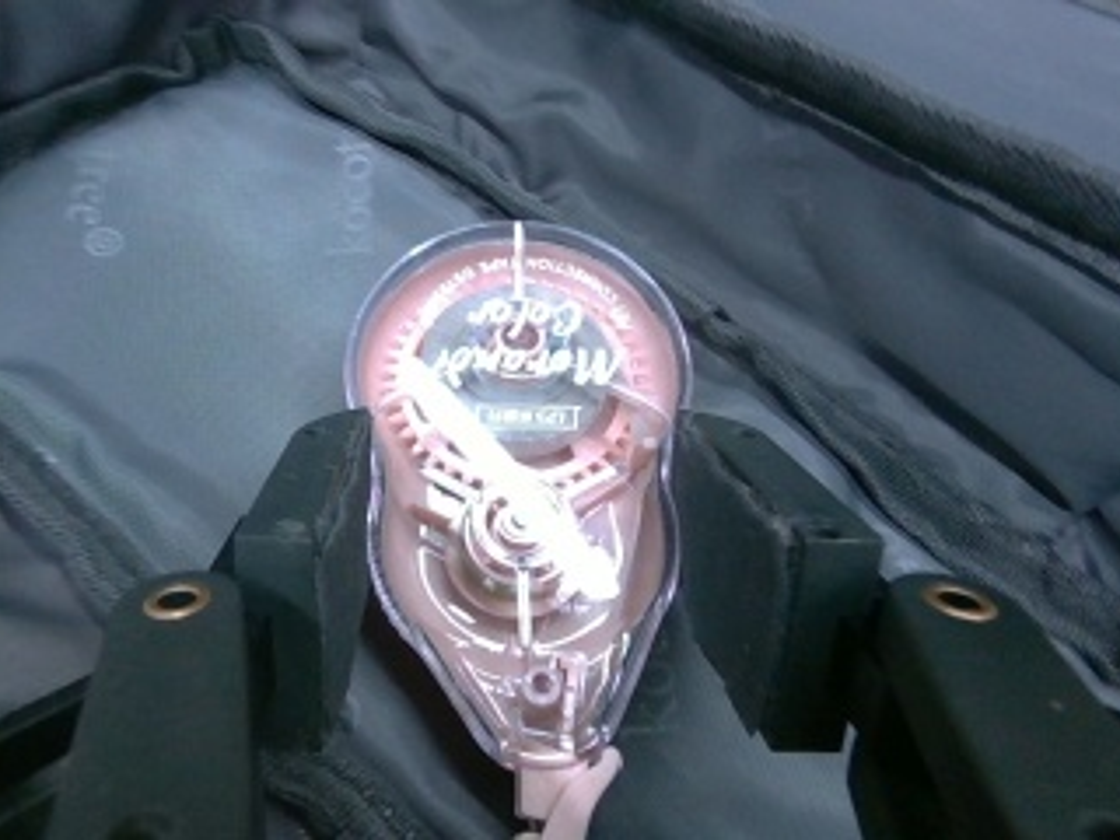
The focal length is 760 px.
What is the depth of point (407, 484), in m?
0.092
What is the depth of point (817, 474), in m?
0.120
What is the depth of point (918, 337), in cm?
11.3
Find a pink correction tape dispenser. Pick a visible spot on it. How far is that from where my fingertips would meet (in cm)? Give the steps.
Where the fingertips would meet: pixel (516, 478), depth ≈ 11.2 cm
Pink correction tape dispenser: pixel (516, 365), depth ≈ 9.5 cm
Ahead = object depth - fingertip depth = 9.5 - 11.2 = -1.7 cm
Right of the fingertips ≈ -0.1 cm
Down from the fingertips ≈ -1.5 cm
Distance = sqrt(ahead^2 + right^2 + down^2) = sqrt((-1.7)^2 + (-0.1)^2 + (-1.5)^2) = 2.3 cm
